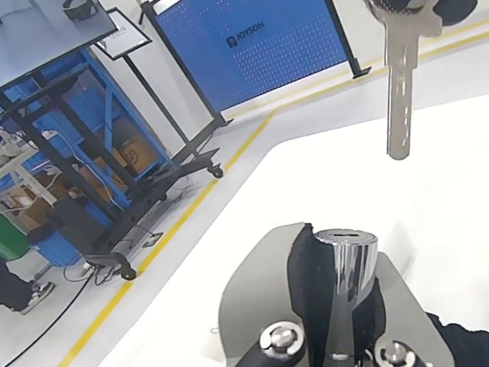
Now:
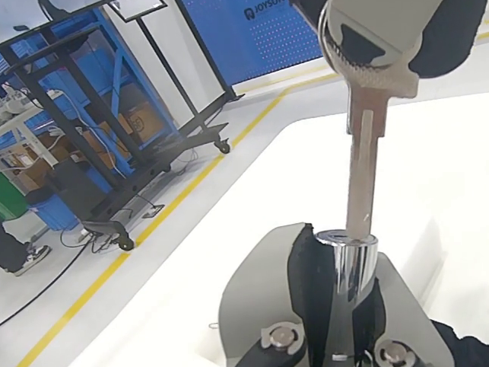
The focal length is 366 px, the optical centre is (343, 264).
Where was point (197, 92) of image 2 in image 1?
[187, 121]
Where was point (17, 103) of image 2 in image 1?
[13, 146]
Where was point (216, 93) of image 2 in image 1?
[205, 120]
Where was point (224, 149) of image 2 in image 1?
[217, 174]
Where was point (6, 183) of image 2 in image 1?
[7, 224]
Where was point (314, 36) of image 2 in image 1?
[296, 57]
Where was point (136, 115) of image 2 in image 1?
[129, 148]
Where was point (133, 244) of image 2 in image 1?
[135, 273]
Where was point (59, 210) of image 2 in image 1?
[61, 246]
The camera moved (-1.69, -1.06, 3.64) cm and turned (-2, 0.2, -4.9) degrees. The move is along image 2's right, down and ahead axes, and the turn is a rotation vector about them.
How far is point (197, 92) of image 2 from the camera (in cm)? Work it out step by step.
Same point in image 1: (187, 121)
Lens distortion: small
With the camera's turn undone = (187, 121) rotated by (2, -0.2, 4.9) degrees = (197, 93)
Parallax in y = 93 − 92 = 1 px, too small to triangulate
Depth by eye ≈ 318.2 cm
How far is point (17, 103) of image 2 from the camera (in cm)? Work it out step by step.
Same point in image 1: (13, 146)
Lens distortion: too large to triangulate
Depth by eye ≈ 192.4 cm
